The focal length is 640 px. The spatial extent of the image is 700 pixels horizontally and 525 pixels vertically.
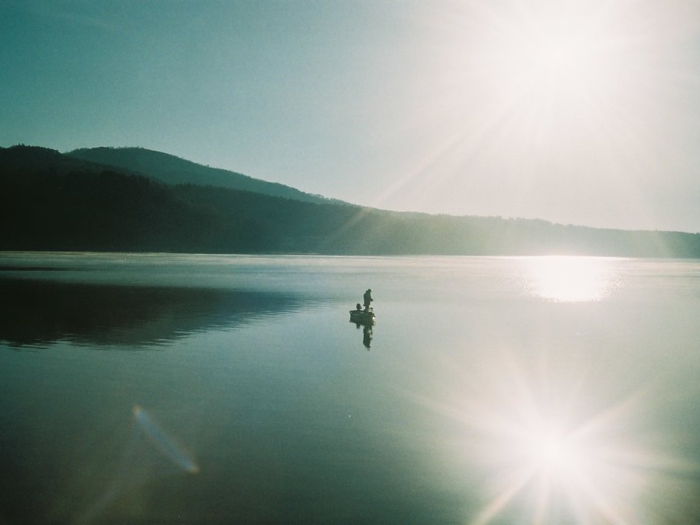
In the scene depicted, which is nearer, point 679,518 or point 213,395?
point 679,518

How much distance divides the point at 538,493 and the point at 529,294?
5699 cm

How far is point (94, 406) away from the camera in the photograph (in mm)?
16584

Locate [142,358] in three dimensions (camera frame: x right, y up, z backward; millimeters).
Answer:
(-7579, -3513, -23535)

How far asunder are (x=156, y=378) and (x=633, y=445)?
1372 cm

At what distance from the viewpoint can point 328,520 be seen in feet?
33.2

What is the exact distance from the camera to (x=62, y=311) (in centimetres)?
3768

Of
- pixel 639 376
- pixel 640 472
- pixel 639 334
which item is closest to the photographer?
pixel 640 472

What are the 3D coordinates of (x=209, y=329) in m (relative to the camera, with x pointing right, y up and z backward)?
(-6.94, -3.31, -31.72)

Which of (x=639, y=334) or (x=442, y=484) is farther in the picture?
(x=639, y=334)

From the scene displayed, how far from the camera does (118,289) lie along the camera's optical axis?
54879 mm

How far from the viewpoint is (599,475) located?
12.9 m

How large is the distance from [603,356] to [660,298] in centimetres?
3657

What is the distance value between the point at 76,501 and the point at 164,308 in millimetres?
30620

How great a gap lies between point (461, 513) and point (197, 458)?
211 inches

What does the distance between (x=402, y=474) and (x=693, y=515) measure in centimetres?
505

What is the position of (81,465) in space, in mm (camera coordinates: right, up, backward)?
(-5118, -3874, -12284)

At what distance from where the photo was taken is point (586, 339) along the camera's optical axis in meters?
33.4

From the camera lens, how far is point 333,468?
12.4 m

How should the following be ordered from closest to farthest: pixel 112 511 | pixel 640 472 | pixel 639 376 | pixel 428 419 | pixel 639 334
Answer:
pixel 112 511 < pixel 640 472 < pixel 428 419 < pixel 639 376 < pixel 639 334

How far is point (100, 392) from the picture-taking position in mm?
18027

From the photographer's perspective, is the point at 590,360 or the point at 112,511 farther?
the point at 590,360

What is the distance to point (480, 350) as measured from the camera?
28.6m
